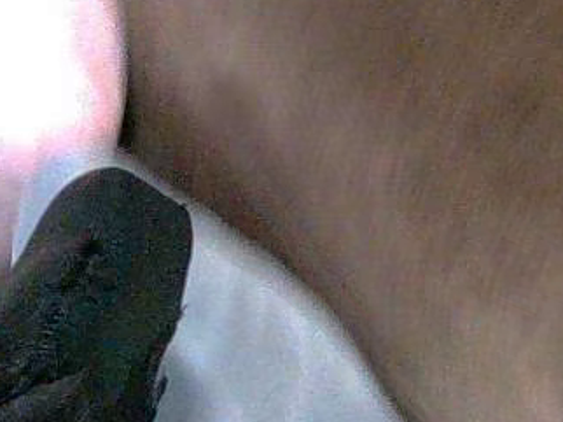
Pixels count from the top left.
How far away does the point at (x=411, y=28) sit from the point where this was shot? Estimated at 217 mm.
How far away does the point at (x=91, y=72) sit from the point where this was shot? Estimated at 248 mm.
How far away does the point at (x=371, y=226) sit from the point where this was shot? Estimated at 212 mm.
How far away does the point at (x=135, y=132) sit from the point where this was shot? Estimated at 256 mm.
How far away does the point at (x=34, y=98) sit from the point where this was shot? Estimated at 234 mm.
